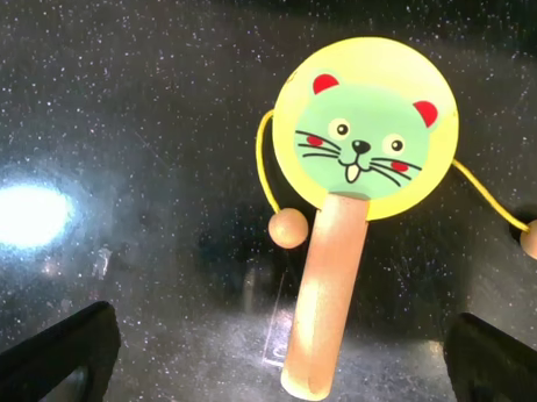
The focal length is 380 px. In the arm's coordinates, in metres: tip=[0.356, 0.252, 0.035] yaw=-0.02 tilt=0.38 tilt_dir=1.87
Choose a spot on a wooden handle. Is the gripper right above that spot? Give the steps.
Wooden handle: at (326, 298)
Where the gripper would land: (291, 300)
Gap right in the picture: about 0.010 m
Gap up in the picture: about 0.002 m
Picture right, in the arm's axes = (cos(yaw), sin(yaw)) = (cos(-0.02), sin(-0.02)) = (1.000, -0.020)
Picture up, in the arm's axes = (-sin(yaw), cos(yaw)) = (0.020, 1.000)
Move = gap right * picture right + gap up * picture up = 0.010 * (1.000, -0.020) + 0.002 * (0.020, 1.000) = (0.010, 0.002) m
Target = tip + move = (0.356, 0.252) + (0.010, 0.002) = (0.366, 0.254) m
Distance to move = sqrt(0.010^2 + 0.002^2) = 0.010 m
Lined up (within 0.02 m)? 0.010 < 0.02, so yes
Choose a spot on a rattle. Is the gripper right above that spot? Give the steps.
Rattle: at (363, 205)
Where the gripper would land: (291, 300)
Gap right in the picture: about 0.018 m
Gap up in the picture: about 0.027 m
Picture right, in the arm's axes = (cos(yaw), sin(yaw)) = (cos(-0.02), sin(-0.02)) = (1.000, -0.020)
Picture up, in the arm's axes = (-sin(yaw), cos(yaw)) = (0.020, 1.000)
Move = gap right * picture right + gap up * picture up = 0.018 * (1.000, -0.020) + 0.027 * (0.020, 1.000) = (0.019, 0.027) m
Target = tip + move = (0.356, 0.252) + (0.019, 0.027) = (0.375, 0.279) m
Distance to move = sqrt(0.019^2 + 0.027^2) = 0.033 m
Lined up (within 0.02 m)? 0.033 >= 0.02, so no
